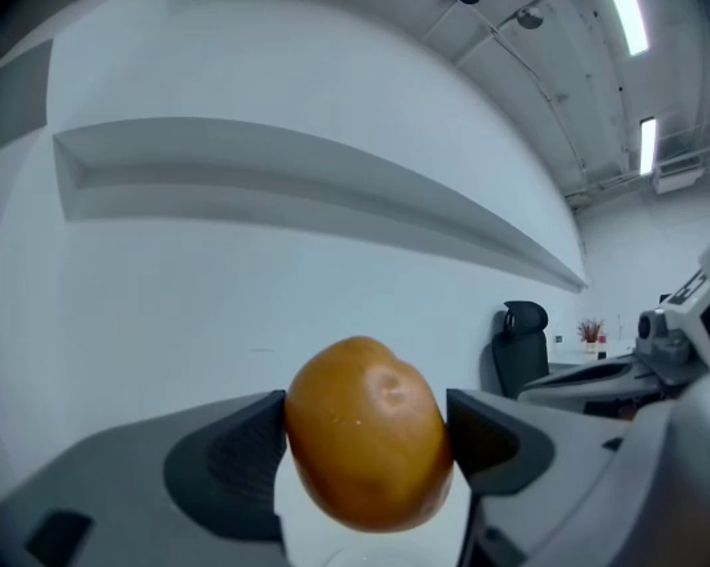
Prompt: depth check: the surface at 533,178 beyond the surface at 335,178?
Response: yes

Prompt: Give a pixel on a long ledge, and its distance along the optical axis in cm.
Response: 319,175, 49.4 centimetres

Prompt: How far from the camera would you say the orange food is?
Response: 5.2 centimetres

